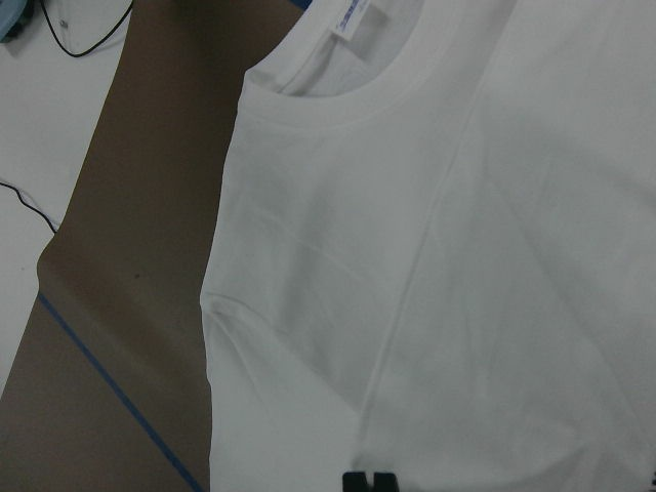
Is the surface at 70,228 set back farther from the camera than the surface at 196,190? (yes/no)

Yes

What distance is there between the surface at 70,228 and the surface at 336,153?

About 31 cm

Please tell me the depth of the surface at 226,211 as seen from the camera.

About 38 cm

